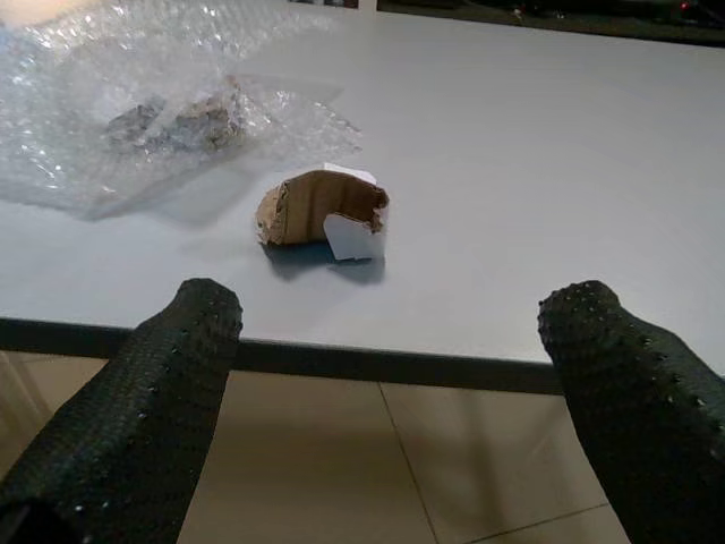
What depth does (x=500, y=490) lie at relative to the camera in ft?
2.727

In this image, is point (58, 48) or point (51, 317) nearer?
point (51, 317)

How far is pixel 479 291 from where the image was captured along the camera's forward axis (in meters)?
0.193

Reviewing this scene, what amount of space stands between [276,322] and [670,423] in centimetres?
12.9

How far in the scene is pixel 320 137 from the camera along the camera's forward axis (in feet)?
0.872

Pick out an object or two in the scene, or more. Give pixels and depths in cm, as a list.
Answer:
- small torn paper scrap (323, 211): 17.7 cm

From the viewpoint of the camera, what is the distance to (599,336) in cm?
8.1

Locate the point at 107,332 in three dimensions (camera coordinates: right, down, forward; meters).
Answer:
(-0.089, 0.023, 0.159)

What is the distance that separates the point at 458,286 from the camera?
195 millimetres

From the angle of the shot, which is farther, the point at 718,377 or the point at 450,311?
the point at 450,311

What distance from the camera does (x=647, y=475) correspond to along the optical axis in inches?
2.69

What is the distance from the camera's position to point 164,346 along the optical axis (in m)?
0.070

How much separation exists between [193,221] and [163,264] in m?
0.030

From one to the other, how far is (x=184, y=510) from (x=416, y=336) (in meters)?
0.111

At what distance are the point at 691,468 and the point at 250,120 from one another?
245mm

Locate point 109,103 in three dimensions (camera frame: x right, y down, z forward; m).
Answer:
(-0.131, -0.085, 0.237)

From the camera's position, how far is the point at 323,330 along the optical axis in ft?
0.557

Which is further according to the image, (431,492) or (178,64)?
(431,492)
